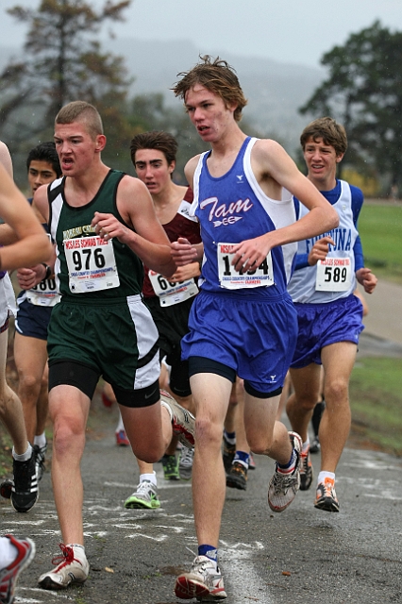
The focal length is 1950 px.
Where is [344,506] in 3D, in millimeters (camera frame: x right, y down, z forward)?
(1064, 1510, 14406)

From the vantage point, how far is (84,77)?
29.7m

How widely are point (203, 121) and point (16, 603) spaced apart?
3295 millimetres

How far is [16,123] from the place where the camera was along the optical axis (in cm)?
2839

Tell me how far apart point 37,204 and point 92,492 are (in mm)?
3970

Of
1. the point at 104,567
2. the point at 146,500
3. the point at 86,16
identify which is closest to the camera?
the point at 104,567

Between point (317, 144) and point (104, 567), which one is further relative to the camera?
point (317, 144)

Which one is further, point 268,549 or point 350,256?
point 350,256

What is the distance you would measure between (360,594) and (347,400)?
3932mm

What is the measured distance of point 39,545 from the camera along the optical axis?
32.7ft

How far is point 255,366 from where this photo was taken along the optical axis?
409 inches

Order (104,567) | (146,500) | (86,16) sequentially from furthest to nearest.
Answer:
(86,16) → (146,500) → (104,567)

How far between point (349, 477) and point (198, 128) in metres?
8.18

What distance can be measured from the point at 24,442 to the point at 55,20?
727 inches

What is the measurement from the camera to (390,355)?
3869cm

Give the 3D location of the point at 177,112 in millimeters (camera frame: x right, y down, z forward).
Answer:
(-436, -3565, 36719)

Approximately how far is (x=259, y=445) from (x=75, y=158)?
2.06 metres

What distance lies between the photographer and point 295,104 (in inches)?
3132

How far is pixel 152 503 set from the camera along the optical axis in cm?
1266

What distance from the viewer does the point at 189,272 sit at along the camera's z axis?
41.1 feet

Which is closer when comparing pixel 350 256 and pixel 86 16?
pixel 350 256

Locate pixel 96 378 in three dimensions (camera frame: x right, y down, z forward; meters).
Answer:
(-0.52, 0.39, 9.80)

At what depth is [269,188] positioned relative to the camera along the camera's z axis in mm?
10242
